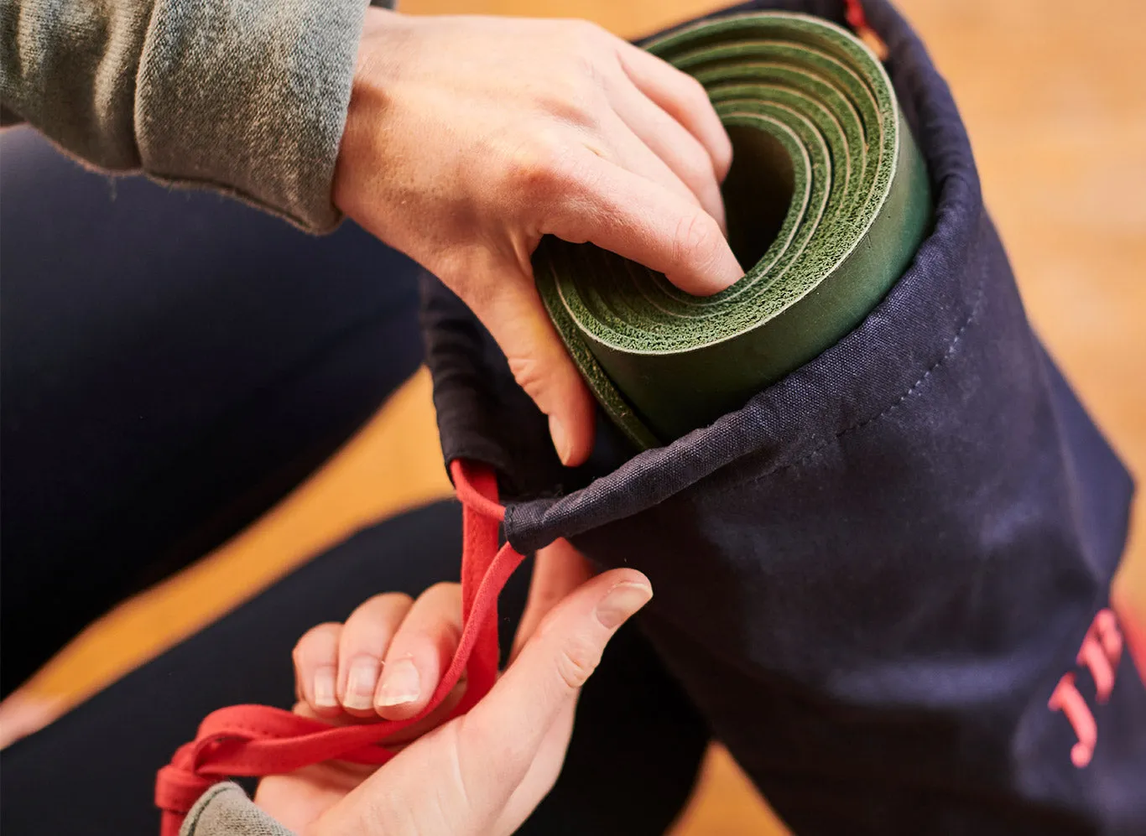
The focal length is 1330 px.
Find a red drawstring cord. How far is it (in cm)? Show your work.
Pixel: (361, 742)
Edges: (162, 832), (516, 553)
Size in the image = sqrt((516 - 162)^2 + (832 - 553)^2) = 451 px
Physical size ≈ 13.4 cm
Distance = focal length * physical size / size in the image = 1330 * 13.4 / 451 = 39.5 cm
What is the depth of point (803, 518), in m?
0.37
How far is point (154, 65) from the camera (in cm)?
39.2
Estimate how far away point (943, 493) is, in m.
0.38
